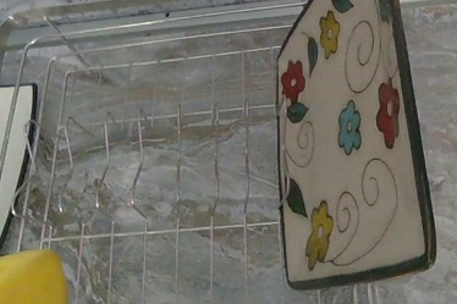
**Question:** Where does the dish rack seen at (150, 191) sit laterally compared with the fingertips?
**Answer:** left: 14.0 cm

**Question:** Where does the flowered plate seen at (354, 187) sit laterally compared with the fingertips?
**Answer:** right: 3.7 cm

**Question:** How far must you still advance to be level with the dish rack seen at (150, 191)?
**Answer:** 30.8 cm

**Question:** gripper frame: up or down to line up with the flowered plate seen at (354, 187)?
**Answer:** down

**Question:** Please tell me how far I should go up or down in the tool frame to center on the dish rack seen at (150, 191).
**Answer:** down: 21.3 cm

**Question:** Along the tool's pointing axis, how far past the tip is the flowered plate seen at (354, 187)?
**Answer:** 17.5 cm

